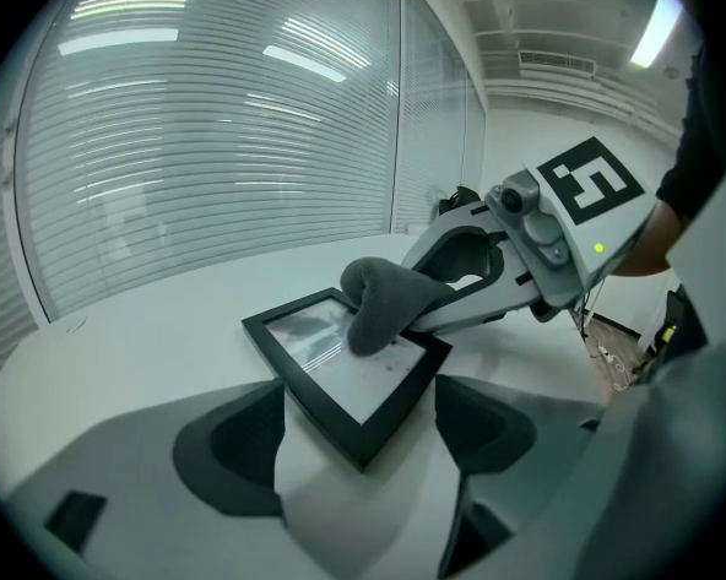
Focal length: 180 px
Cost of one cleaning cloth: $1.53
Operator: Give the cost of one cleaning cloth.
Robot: One cleaning cloth costs $1.53.
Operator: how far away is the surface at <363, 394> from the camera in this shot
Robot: 10.8 cm
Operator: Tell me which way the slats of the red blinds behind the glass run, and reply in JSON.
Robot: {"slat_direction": "horizontal", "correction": "the blinds are white or pale grey, not red"}
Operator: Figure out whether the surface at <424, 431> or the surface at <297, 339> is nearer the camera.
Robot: The surface at <424, 431>
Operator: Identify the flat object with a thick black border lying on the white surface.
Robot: It is a picture frame.
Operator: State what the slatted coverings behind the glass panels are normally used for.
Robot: Blocking light and giving privacy
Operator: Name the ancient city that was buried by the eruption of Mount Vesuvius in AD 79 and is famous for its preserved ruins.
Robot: The city was Pompeii.
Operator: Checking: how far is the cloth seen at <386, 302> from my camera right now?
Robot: 11.8 cm
